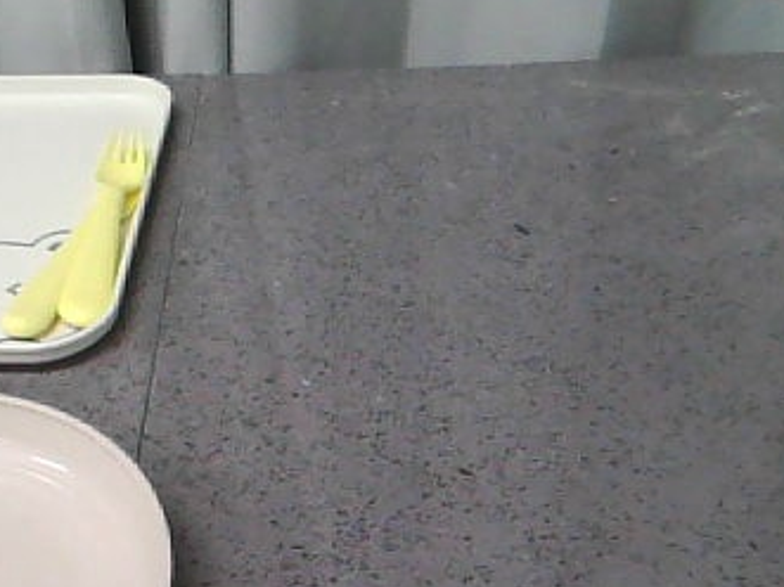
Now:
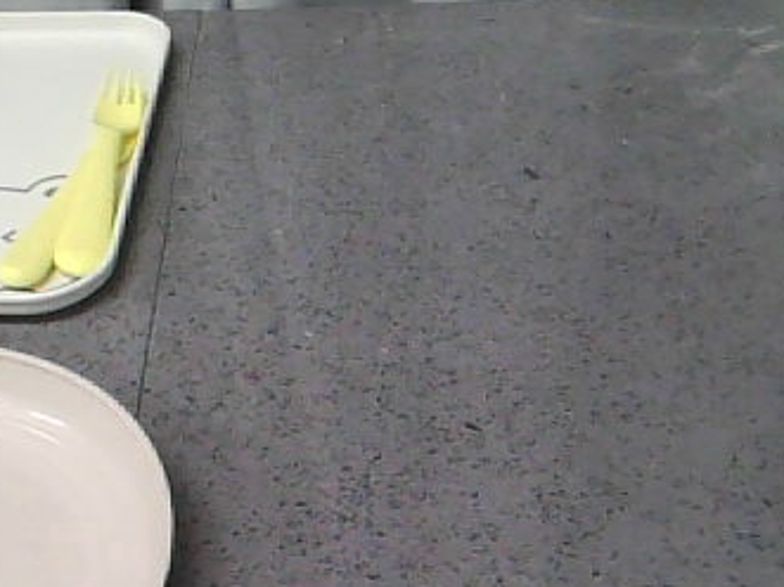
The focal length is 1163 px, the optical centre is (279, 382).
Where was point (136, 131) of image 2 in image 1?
[138, 188]
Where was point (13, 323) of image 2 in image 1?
[16, 371]
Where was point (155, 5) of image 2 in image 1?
[157, 69]
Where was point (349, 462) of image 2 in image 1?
[344, 506]
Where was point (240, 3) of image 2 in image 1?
[240, 67]
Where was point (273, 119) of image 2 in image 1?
[271, 177]
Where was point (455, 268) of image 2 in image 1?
[449, 320]
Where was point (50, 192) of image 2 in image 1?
[54, 247]
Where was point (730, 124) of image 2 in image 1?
[715, 182]
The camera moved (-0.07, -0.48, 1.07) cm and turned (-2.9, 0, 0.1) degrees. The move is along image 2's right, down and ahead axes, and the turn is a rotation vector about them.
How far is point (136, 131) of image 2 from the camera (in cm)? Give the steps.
Same point in image 1: (138, 188)
Lens distortion: small
Corrected for the turn = (138, 188) rotated by (2.9, 0, -0.1) degrees = (136, 127)
Disparity in y = 127 − 131 = -4 px, too small to triangulate
Estimated depth ≈ 56.3 cm
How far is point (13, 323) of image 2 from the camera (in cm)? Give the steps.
Same point in image 1: (16, 371)
Lens distortion: small
Corrected for the turn = (16, 371) rotated by (2.9, 0, -0.1) degrees = (15, 313)
Disparity in y = 313 − 323 = -10 px
Pixels from centre = 313 − 382 = -69 px
Depth = (focal length × move down − pixels from centre × move ahead) / disparity = (1163 × (-0.48) − (-69) × 1.07) / (-10) = (-558.24 − (-73.83)) / (-10) = -484.41 / (-10) = 48.4 cm
